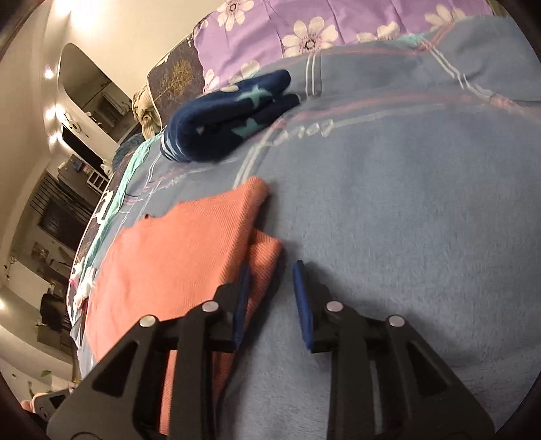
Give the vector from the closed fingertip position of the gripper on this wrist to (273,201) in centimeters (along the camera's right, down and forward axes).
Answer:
(0.1, -4.7, 2.8)

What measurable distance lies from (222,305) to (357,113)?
191 mm

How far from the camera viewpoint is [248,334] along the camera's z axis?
10.7 centimetres

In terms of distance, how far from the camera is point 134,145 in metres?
1.106

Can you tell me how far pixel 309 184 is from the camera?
147 mm

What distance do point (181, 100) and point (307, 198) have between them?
4.059ft

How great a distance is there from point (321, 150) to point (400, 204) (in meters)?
0.086

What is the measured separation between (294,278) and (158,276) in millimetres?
139

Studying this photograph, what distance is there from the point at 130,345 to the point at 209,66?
1.156 m

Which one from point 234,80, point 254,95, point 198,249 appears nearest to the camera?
point 198,249

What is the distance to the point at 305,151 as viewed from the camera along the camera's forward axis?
17.2cm

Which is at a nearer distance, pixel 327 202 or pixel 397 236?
pixel 397 236

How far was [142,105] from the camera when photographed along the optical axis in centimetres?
111.4

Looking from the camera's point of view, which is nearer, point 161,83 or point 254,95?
point 254,95

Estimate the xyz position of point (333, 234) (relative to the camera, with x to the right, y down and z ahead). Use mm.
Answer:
(36, 11, 114)

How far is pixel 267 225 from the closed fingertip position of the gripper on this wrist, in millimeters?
35

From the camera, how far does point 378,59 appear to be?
0.310 m

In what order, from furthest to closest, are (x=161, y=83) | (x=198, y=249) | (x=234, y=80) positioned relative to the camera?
(x=161, y=83) > (x=234, y=80) > (x=198, y=249)

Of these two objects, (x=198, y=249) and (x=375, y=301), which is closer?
(x=375, y=301)

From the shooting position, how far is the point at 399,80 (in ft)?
0.915

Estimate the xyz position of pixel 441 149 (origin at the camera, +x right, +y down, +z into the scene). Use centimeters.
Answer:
(10.9, -4.2, 9.5)

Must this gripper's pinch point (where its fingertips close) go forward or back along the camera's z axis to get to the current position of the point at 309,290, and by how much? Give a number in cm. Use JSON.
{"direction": "back", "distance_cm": 4.2}

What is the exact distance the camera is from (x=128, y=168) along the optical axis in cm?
77.0

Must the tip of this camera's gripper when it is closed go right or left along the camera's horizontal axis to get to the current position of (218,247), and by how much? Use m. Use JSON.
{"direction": "left", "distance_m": 0.038}

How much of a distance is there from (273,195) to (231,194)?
3.6cm

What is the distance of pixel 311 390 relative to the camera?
0.231ft

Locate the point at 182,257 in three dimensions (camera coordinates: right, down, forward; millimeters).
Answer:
(-76, 36, 165)
